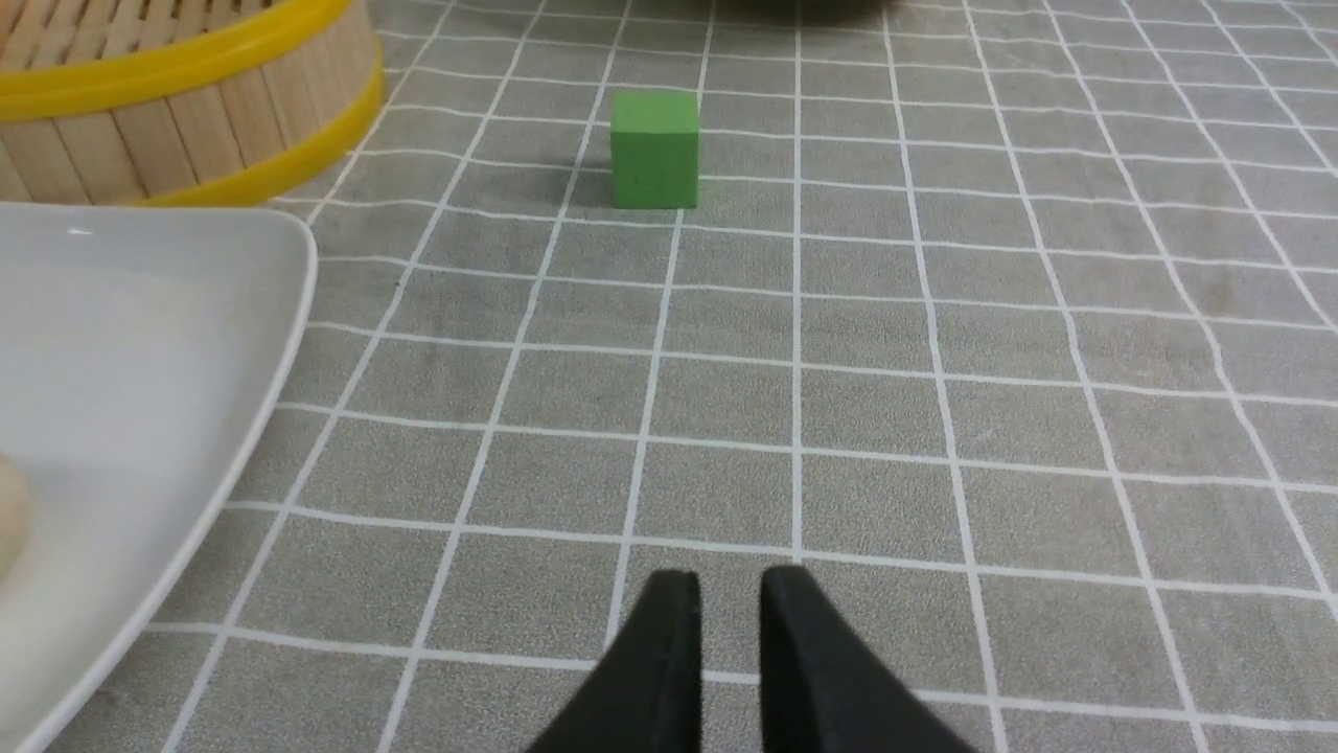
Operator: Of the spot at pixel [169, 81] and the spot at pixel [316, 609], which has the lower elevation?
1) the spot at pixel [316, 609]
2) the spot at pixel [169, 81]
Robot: 1
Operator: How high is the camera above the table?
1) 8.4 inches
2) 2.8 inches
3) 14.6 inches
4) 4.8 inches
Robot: 1
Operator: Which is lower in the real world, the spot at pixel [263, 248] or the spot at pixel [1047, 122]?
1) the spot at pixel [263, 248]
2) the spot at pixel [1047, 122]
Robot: 2
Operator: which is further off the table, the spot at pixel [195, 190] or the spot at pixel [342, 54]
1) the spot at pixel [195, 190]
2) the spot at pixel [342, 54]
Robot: 2
